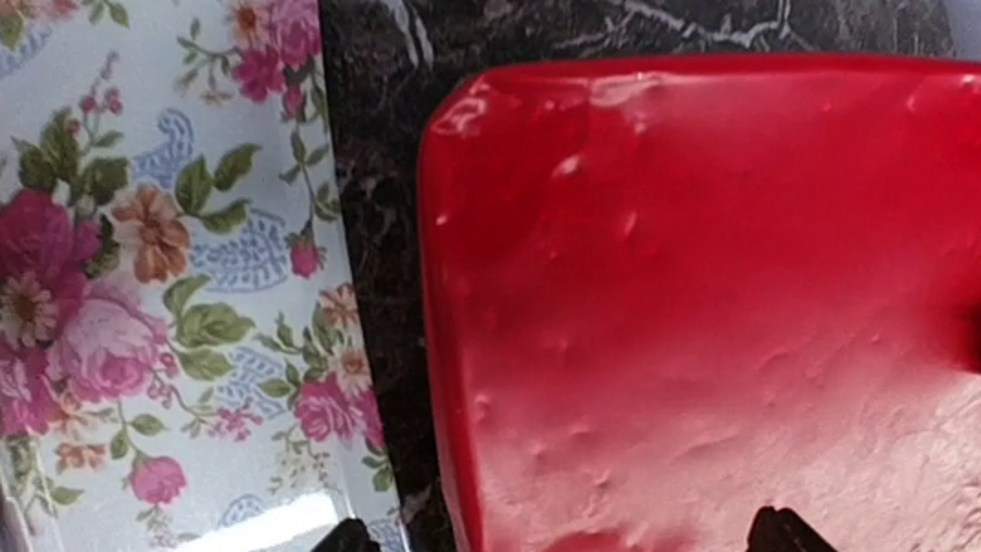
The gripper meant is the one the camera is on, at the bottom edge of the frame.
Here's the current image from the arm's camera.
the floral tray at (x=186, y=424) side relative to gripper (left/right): left
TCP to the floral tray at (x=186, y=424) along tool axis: 1.7 inches
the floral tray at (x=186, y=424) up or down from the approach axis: down
